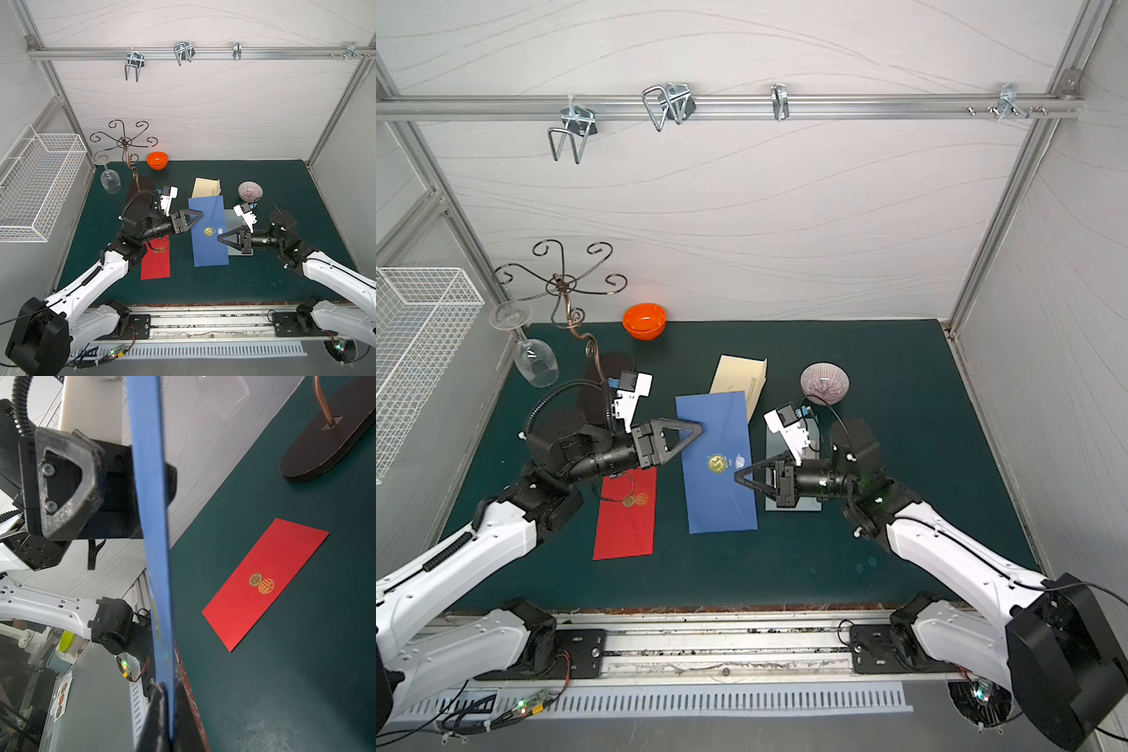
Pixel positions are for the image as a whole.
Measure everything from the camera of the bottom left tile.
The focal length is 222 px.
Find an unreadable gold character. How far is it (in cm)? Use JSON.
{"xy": [266, 585], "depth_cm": 29.1}
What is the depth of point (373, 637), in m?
0.20
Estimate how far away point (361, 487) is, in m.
0.28
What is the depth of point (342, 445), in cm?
31.1
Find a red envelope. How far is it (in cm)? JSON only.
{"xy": [288, 554], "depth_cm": 29.3}
